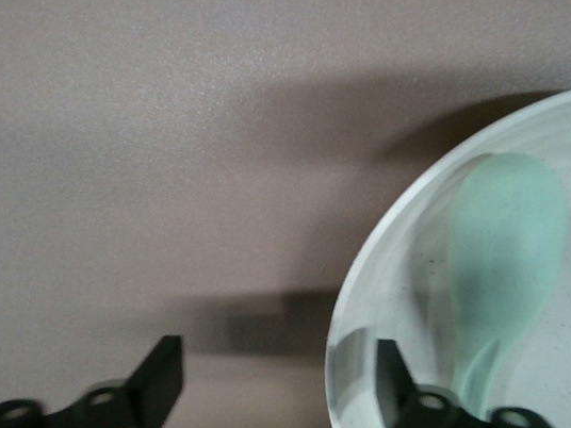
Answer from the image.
<question>Please determine how far apart the spoon at (504, 251) and the plate at (360, 294) are.</question>
<answer>About 5.2 centimeters</answer>
<question>Give me the depth of the spoon at (504, 251).</question>
<answer>About 13.6 centimeters</answer>
<question>At what distance from the camera does the plate at (360, 294) appear?</question>
<answer>About 15.1 centimeters</answer>
<question>Which has the lower depth value, the spot at (516, 45) or the spot at (7, 94)?</question>
<answer>The spot at (516, 45)</answer>
<question>How much distance separates the camera from the spot at (266, 299)?</question>
<answer>About 16.9 centimeters</answer>
